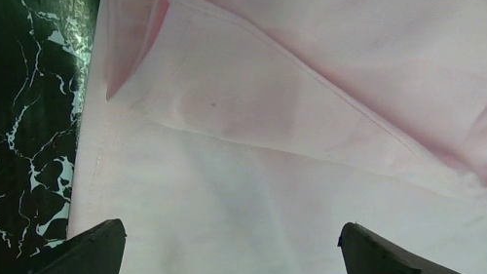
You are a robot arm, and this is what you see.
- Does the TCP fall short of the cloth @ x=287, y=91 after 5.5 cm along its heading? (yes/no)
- Yes.
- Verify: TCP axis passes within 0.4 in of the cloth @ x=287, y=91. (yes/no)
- No.
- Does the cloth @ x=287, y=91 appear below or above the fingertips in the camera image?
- Above.
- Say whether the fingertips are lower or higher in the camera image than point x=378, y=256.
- Higher.
